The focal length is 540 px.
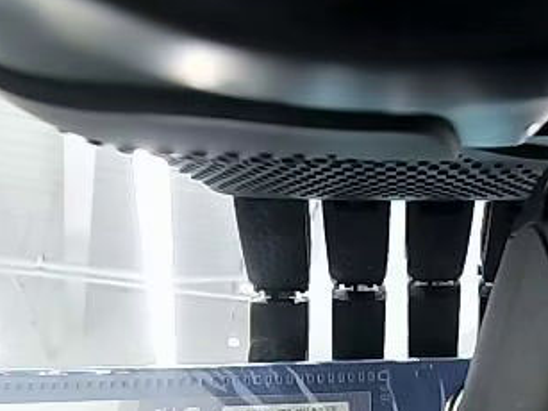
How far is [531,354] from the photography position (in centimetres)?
5.6

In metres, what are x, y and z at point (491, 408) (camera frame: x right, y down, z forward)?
(0.027, 0.025, 0.061)

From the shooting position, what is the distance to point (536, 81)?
51 mm

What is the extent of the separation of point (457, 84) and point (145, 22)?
0.096 ft

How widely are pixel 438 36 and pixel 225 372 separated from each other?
0.259 feet

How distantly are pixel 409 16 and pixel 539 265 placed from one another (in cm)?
2.9

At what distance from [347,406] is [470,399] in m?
0.04

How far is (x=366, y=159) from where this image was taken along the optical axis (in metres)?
0.07

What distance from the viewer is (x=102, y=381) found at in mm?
109

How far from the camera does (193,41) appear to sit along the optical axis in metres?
0.06

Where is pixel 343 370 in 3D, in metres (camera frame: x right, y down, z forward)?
(0.014, 0.034, 0.107)

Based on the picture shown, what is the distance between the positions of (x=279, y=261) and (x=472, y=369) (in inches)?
2.92

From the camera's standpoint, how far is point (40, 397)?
0.11m

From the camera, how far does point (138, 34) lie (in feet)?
0.19

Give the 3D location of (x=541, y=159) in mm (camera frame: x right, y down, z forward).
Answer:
(37, -7, 73)

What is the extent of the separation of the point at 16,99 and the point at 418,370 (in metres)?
0.08

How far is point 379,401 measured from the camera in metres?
0.10

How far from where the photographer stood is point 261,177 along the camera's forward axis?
0.09 metres
